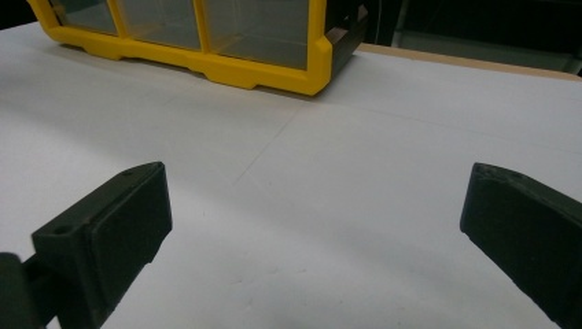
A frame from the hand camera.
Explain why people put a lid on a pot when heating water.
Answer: A lid traps heat and steam, so the water boils faster and uses less energy.
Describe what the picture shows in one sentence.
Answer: Two dark gripper fingers are spread open over a white surface, with a yellow-framed case with clear panels standing at the back.
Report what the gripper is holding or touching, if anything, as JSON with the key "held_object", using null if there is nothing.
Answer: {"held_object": null}
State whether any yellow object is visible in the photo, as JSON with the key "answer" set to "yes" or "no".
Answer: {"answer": "yes"}
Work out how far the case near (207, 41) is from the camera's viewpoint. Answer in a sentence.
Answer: That's 305 mm.
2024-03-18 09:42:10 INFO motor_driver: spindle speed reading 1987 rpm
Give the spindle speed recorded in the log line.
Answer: The recorded spindle speed is 1987 rpm.
